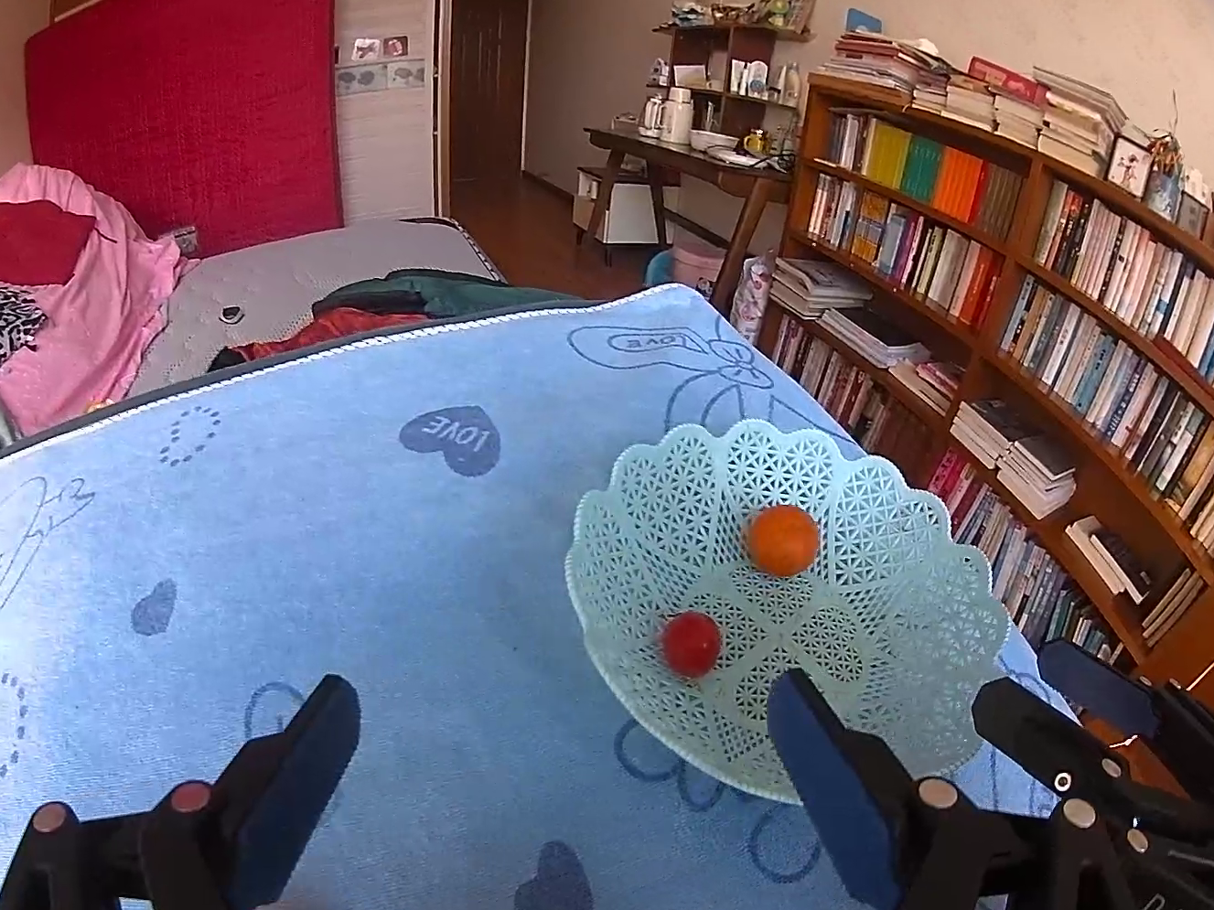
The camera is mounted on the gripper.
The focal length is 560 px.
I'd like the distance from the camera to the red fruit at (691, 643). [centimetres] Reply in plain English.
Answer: The red fruit at (691, 643) has a depth from the camera of 23.7 cm.
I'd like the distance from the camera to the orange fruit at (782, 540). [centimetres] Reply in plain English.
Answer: The orange fruit at (782, 540) has a depth from the camera of 27.4 cm.
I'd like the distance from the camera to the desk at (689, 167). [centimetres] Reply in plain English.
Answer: The desk at (689, 167) has a depth from the camera of 158.9 cm.
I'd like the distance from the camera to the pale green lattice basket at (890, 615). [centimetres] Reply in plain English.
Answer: The pale green lattice basket at (890, 615) has a depth from the camera of 26.5 cm.
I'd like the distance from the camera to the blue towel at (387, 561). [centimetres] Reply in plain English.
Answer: The blue towel at (387, 561) has a depth from the camera of 29.0 cm.
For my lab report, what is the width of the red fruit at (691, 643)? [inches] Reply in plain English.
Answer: The red fruit at (691, 643) is approximately 1.1 in in width.
